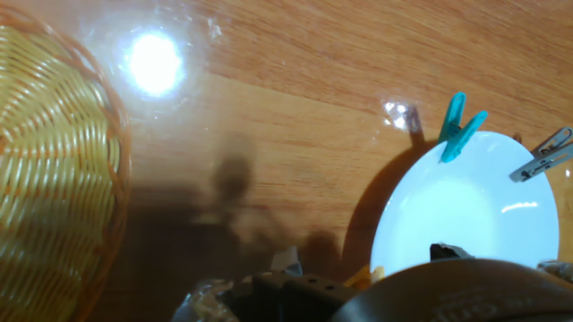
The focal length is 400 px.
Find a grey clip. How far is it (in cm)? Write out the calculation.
Location: (551, 153)
Edge pixels: (536, 147), (552, 167)
Span in the image = sqrt((552 - 536)**2 + (167 - 147)**2) = 26 px
Real span ~ 2.1 cm
Distance = focal length * real span / span in the image = 400 * 2.1 / 26 = 32.3 cm
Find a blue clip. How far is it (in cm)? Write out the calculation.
Location: (454, 134)
Edge pixels: (444, 120), (469, 139)
Span in the image = sqrt((469 - 444)**2 + (139 - 120)**2) = 31 px
Real span ~ 2.2 cm
Distance = focal length * real span / span in the image = 400 * 2.2 / 31 = 28.4 cm
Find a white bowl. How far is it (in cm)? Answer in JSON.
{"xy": [458, 205], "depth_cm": 35.5}
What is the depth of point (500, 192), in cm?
36.1
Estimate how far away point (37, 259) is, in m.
0.222
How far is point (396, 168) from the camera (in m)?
0.332
